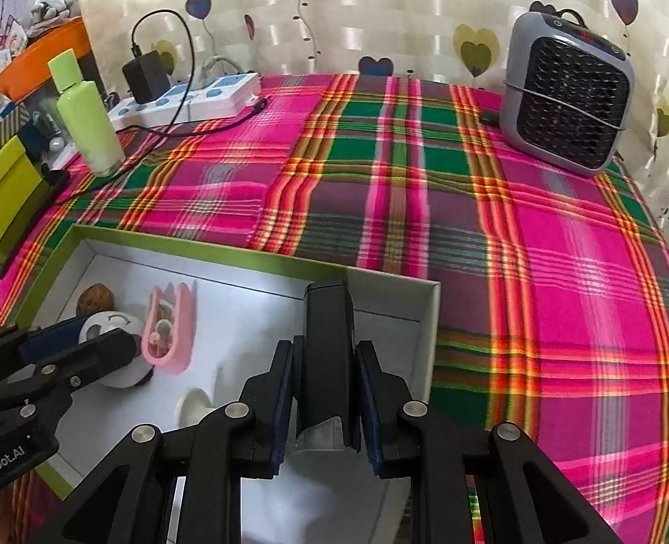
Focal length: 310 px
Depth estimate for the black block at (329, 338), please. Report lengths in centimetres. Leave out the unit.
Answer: 10.9
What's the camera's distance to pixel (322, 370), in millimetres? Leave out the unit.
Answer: 102
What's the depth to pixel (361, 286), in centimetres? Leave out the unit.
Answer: 13.2
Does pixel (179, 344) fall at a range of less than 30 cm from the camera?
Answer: yep
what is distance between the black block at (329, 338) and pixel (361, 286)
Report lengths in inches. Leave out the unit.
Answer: 1.3
